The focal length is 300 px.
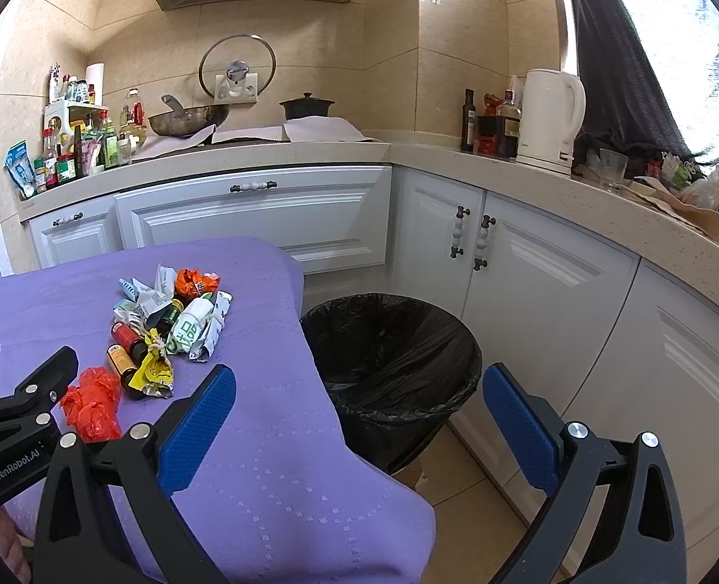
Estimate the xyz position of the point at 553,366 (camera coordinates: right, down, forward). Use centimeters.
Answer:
(34.7, 13.6, 44.3)

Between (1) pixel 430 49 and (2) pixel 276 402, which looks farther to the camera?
(1) pixel 430 49

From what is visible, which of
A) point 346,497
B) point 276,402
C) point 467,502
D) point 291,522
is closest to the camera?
point 291,522

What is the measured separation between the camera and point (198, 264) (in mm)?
437

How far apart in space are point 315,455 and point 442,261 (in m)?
0.628

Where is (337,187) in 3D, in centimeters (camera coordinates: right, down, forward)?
(-6.1, -28.5, 78.2)

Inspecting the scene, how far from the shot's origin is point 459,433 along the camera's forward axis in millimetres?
820

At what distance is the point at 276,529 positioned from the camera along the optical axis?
5.14 inches

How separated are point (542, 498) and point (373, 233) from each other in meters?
0.880

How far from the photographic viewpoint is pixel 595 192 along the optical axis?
29.7 cm

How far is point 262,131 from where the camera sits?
743 mm

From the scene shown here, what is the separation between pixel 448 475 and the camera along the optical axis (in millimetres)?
736

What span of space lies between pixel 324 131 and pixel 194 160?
0.416 m

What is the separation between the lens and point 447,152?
586mm

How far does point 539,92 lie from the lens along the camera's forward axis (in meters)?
0.497

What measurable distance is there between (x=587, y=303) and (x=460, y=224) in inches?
12.40

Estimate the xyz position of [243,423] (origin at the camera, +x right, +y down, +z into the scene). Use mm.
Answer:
(-86, 98, 197)

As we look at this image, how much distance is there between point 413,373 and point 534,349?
0.244m

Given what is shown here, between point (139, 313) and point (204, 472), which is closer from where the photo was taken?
point (204, 472)

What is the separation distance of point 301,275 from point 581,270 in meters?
0.499

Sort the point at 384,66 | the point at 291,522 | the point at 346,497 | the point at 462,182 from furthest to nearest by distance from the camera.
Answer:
the point at 384,66 > the point at 462,182 > the point at 346,497 > the point at 291,522

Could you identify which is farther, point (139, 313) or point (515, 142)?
point (515, 142)

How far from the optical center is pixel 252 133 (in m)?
0.728
